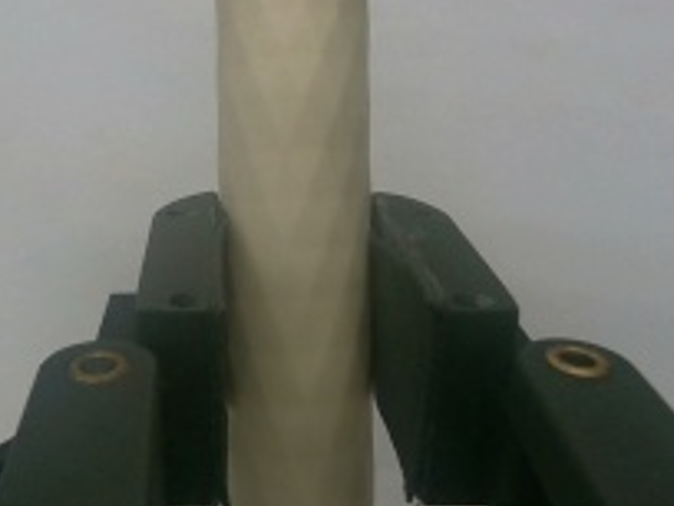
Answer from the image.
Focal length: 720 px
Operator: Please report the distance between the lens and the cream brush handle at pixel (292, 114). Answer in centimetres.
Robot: The cream brush handle at pixel (292, 114) sits about 9.2 cm away.
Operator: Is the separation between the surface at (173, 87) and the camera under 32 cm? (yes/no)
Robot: Yes
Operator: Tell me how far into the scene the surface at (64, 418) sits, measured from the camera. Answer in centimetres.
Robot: The surface at (64, 418) sits about 6.1 cm away.
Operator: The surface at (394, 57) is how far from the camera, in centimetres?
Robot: It's 25.0 cm away.
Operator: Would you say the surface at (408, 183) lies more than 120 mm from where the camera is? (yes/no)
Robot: Yes
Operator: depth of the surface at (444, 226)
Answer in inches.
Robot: It's about 3.9 in away.
